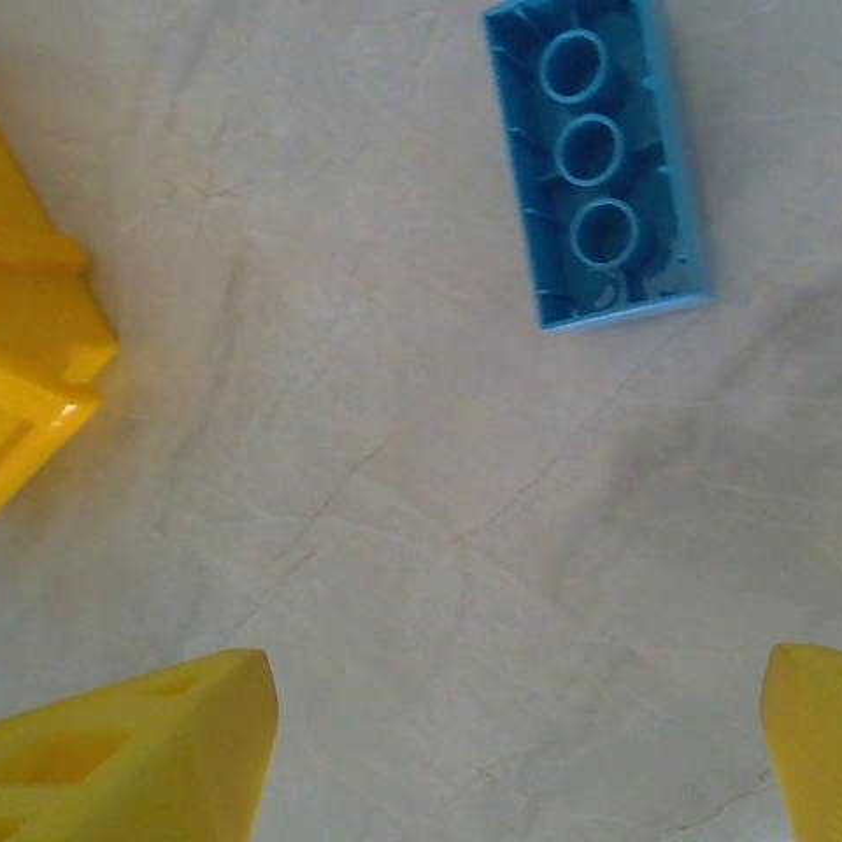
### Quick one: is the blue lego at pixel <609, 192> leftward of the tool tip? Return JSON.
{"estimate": false}

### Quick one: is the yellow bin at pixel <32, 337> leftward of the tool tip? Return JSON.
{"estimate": true}

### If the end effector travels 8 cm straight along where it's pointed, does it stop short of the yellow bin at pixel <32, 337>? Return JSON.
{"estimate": true}

